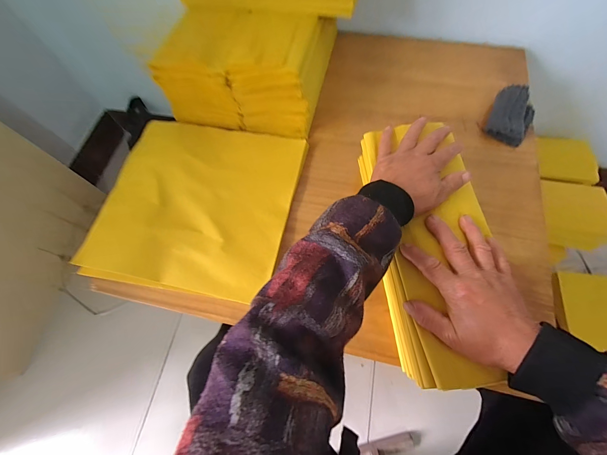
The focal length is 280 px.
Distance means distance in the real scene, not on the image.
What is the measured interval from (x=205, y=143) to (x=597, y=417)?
22.88 inches

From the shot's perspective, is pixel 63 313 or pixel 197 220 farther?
pixel 63 313

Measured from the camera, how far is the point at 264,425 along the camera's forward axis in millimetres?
149

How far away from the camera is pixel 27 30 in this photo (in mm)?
829

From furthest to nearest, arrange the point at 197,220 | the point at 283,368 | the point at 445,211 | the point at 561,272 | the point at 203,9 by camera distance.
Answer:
the point at 561,272 → the point at 203,9 → the point at 197,220 → the point at 445,211 → the point at 283,368

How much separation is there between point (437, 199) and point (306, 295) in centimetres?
20.4

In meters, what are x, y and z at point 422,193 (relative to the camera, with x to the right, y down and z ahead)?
(0.133, -0.039, 0.312)

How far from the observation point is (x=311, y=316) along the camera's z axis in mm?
205

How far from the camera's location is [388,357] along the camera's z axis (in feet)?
1.218

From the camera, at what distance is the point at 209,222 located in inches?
17.69

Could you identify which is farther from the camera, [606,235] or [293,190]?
[606,235]

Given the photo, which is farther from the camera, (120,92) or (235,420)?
(120,92)

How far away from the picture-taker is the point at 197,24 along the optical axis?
1.574 ft

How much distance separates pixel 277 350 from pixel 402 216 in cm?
19.1

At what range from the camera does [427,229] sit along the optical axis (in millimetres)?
329

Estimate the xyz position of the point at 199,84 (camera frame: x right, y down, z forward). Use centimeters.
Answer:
(-17.1, -23.6, 45.9)

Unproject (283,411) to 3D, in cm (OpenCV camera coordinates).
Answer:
(-1.1, 10.5, 15.9)

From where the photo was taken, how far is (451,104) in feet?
1.764

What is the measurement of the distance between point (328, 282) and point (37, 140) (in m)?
1.031

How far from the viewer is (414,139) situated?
1.192ft

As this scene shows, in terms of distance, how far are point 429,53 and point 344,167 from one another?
34.7 centimetres

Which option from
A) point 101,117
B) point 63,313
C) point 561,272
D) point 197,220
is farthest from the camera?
point 101,117

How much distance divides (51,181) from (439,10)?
144.9cm
